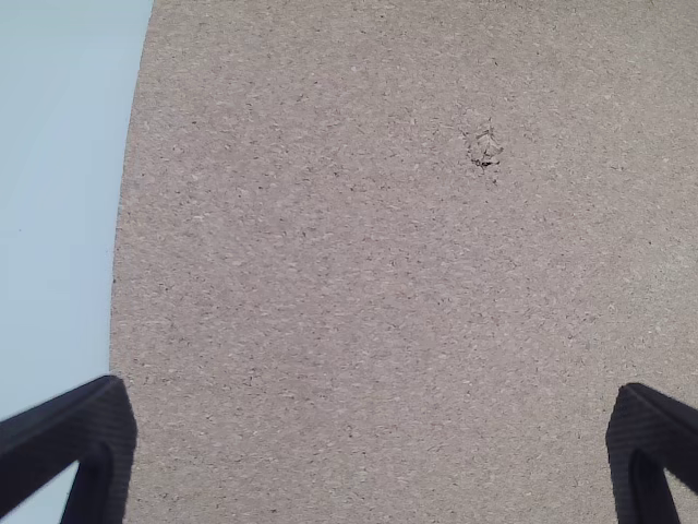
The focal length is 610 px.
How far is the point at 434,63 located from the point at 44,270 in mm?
154

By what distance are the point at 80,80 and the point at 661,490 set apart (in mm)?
211

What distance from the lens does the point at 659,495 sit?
82 mm

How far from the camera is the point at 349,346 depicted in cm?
19.3

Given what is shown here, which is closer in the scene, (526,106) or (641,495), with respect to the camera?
(641,495)

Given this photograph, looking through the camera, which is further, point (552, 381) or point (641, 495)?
point (552, 381)

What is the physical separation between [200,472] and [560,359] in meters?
0.131

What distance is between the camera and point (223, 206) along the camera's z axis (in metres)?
0.187

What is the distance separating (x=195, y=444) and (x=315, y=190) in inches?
3.70

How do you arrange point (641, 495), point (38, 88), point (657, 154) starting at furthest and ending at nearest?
point (657, 154)
point (38, 88)
point (641, 495)

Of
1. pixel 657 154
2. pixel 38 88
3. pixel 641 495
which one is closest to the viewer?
pixel 641 495

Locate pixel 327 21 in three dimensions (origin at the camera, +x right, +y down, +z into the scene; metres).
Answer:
(-0.016, -0.085, 0.187)

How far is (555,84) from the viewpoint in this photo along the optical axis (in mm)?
195

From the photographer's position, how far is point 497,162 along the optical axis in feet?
0.639

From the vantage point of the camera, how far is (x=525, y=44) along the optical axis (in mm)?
194

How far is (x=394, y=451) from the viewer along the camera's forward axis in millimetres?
196

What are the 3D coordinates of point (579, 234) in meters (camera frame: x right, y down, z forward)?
(0.071, -0.013, 0.199)

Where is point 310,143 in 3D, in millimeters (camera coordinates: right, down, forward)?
(-21, -41, 189)

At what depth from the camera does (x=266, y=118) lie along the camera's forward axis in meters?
0.187

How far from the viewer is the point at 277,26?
0.609 ft

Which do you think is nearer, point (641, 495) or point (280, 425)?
point (641, 495)

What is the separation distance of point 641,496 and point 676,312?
0.142m
